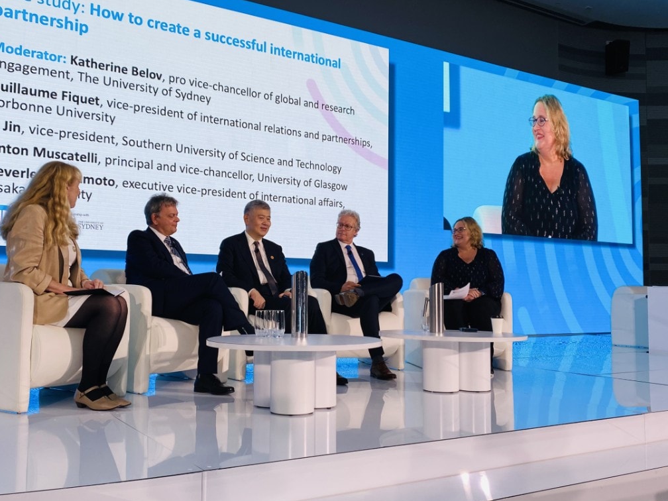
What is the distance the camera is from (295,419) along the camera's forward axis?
246 centimetres

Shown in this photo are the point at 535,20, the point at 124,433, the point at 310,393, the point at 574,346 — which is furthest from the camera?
the point at 535,20

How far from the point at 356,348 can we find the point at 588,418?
0.91m

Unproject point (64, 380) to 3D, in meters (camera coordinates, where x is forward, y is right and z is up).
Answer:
(2.64, -1.09, -0.52)

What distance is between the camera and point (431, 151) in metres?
6.57

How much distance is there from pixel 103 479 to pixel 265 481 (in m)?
0.44

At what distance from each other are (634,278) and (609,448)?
20.1ft

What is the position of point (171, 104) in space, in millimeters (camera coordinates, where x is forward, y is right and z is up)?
(4941, -1208, 1088)

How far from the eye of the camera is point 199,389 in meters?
3.04

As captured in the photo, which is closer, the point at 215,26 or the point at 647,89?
the point at 215,26

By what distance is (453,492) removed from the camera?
1.96 meters

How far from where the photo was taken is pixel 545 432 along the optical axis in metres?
2.40

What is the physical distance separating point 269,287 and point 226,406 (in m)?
1.17

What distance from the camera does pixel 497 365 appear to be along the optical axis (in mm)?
4252

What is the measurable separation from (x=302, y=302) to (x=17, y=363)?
1122 millimetres

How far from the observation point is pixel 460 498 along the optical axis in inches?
74.5

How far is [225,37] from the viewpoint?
5229 mm

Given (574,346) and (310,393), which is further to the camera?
(574,346)

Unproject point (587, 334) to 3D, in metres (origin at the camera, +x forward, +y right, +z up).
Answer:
(7.67, 2.86, -0.96)

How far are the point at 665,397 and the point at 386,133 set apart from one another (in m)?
3.60

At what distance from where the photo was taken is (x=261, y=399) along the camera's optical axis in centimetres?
271

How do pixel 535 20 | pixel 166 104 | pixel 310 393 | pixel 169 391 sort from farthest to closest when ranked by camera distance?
pixel 535 20, pixel 166 104, pixel 169 391, pixel 310 393

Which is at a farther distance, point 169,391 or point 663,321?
point 663,321
